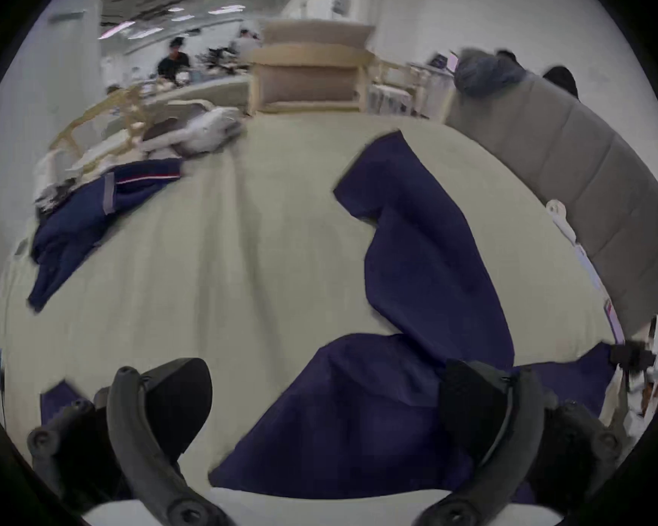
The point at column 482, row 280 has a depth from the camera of 21 cm.
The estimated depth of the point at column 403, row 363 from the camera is 17 cm.
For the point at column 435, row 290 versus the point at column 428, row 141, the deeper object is the point at column 428, row 141.
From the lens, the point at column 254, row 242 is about 24 cm away.
